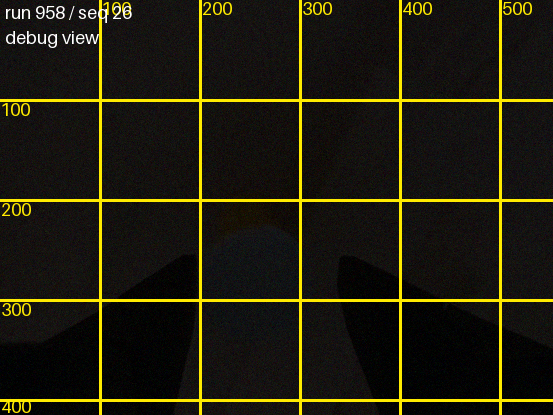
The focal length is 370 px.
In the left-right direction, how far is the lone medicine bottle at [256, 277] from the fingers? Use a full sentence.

The sideways correction needed to align the end effector with the lone medicine bottle at [256, 277] is 6 mm left.

